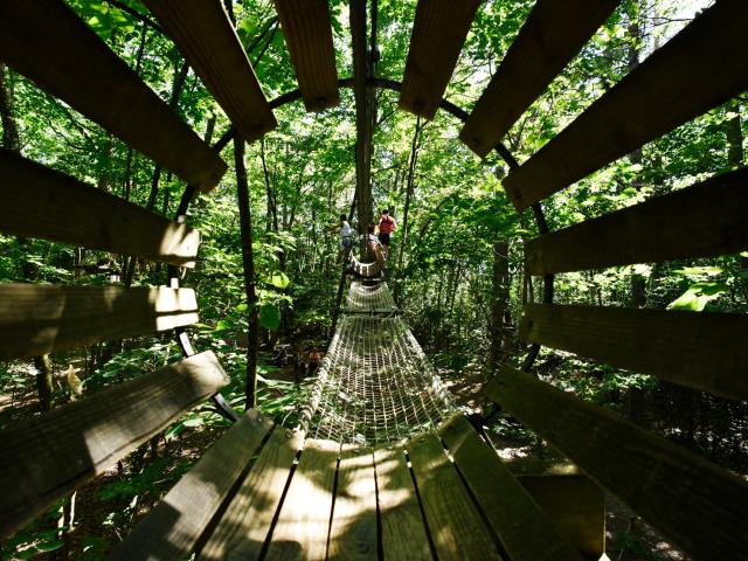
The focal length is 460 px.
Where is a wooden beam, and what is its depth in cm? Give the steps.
Location: (354, 507)
Endpoints: (352, 559), (357, 448)
Span in pixels = √((357 − 352)² + (559 − 448)²) = 111 px
Real span ≈ 40.3 cm
Distance = focal length × real span / span in pixels = 460 × 40.3 / 111 = 167.0 cm
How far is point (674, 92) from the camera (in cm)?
133.8
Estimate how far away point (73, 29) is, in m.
1.316
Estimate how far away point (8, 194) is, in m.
1.190
